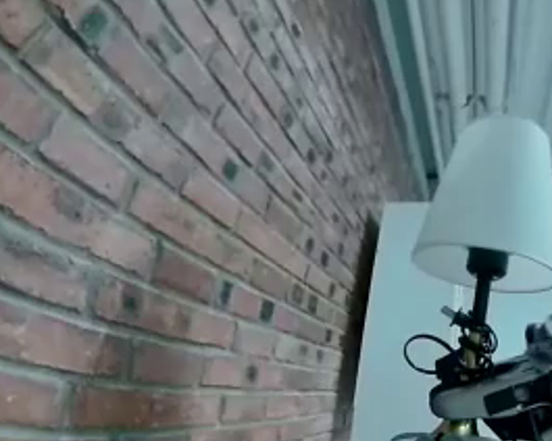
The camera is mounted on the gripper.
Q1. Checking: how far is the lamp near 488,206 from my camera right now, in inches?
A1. 9.0

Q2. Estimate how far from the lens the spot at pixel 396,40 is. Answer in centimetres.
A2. 122.5

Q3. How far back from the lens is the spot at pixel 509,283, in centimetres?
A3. 27.7

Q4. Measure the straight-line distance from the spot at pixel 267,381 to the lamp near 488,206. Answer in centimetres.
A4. 52.7

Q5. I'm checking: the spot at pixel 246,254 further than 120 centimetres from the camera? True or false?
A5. False.

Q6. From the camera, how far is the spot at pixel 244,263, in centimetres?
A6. 56.8

